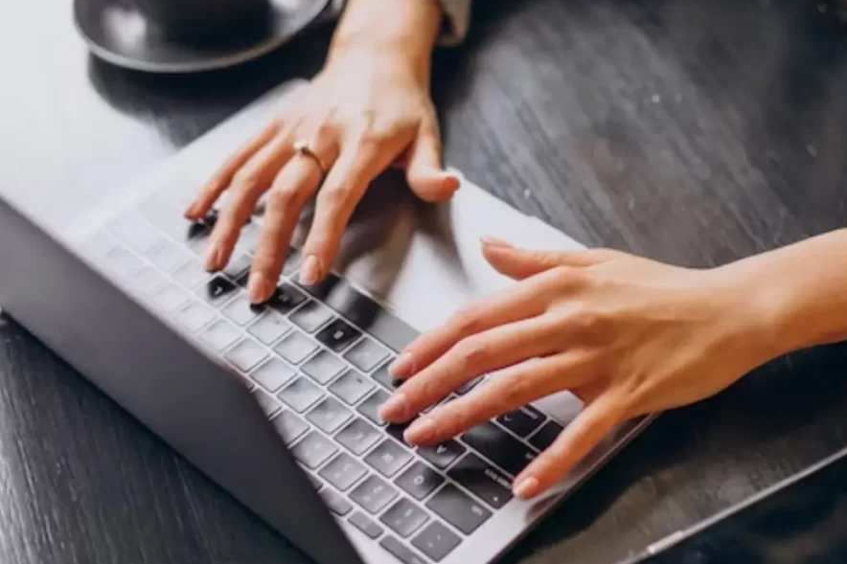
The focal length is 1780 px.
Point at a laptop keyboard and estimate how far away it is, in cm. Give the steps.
Location: (325, 383)
Opposite edges: (121, 214), (490, 517)
Apparent span = √((490 - 121)² + (517 - 214)²) = 477 px
True span ≈ 22.6 cm
Distance from the camera = focal length × true span / apparent span = 1780 × 22.6 / 477 = 84.3 cm
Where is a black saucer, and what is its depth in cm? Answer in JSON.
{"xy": [172, 56], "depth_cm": 101.2}
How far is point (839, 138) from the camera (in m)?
0.96
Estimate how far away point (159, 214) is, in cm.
92.3
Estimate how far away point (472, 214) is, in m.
0.93
